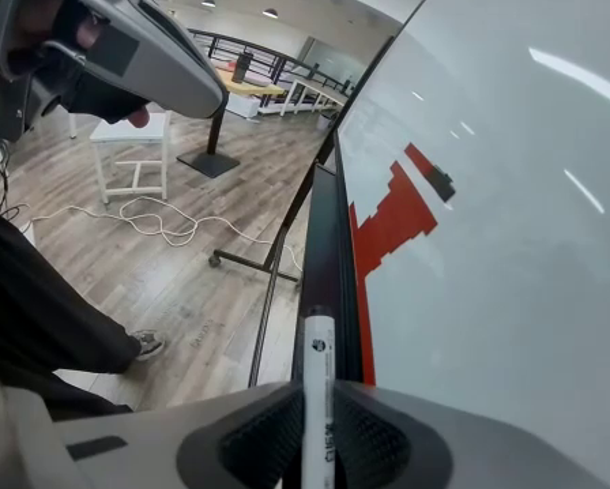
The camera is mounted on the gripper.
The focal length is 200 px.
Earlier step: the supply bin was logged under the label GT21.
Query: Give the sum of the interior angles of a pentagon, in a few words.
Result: 540 degrees
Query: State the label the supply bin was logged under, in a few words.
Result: GT21
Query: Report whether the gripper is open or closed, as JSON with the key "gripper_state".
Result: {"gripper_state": "closed"}
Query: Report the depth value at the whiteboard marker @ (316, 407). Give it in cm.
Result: 8.9
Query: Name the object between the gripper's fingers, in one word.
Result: marker
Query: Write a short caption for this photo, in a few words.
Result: Working beside a whiteboard indoors
